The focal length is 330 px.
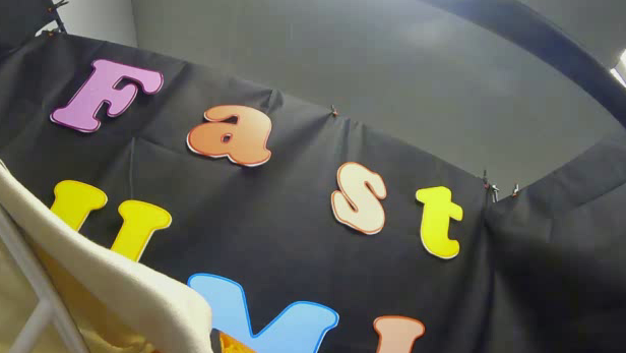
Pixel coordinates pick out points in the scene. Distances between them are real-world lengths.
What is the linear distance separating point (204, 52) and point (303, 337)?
7.953ft

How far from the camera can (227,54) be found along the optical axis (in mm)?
2303

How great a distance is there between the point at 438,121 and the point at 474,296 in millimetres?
1849

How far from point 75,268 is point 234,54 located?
8.215 feet

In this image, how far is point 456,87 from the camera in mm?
2086

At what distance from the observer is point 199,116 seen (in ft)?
2.703

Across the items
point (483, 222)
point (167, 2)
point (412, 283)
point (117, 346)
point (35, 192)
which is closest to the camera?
point (117, 346)

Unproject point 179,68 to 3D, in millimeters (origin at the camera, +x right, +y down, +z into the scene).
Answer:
(-394, -392, 906)

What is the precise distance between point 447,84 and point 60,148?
226.8 cm

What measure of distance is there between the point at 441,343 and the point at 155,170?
856 millimetres

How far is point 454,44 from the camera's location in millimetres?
1853

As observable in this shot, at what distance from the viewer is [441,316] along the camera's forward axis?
71.6 centimetres

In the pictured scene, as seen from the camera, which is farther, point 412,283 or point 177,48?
point 177,48

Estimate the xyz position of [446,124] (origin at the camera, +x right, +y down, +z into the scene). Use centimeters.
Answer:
(105.6, -44.3, 233.6)

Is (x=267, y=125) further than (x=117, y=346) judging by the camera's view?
Yes

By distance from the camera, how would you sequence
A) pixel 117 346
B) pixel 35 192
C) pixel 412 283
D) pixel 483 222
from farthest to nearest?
pixel 483 222
pixel 412 283
pixel 35 192
pixel 117 346

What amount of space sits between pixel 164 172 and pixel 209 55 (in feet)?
6.612

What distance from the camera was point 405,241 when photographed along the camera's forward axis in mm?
816

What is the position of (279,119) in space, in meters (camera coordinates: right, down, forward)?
(-0.089, -0.185, 0.921)

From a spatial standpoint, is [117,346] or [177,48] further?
[177,48]

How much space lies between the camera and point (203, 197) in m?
0.691

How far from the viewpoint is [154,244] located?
0.588m

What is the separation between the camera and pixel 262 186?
0.763 meters
